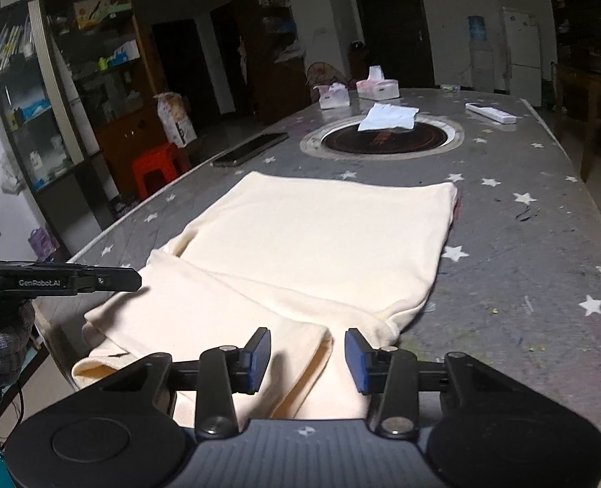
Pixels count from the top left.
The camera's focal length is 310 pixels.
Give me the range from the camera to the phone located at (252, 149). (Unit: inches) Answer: 22.9 in
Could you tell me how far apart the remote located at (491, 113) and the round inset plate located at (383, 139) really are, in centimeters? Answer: 29.0 cm
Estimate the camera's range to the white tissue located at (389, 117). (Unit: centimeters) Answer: 62.7 cm
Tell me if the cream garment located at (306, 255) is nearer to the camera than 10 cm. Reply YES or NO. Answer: NO
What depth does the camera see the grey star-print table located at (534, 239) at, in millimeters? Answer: 231 mm
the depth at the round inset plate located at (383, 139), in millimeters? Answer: 534 mm
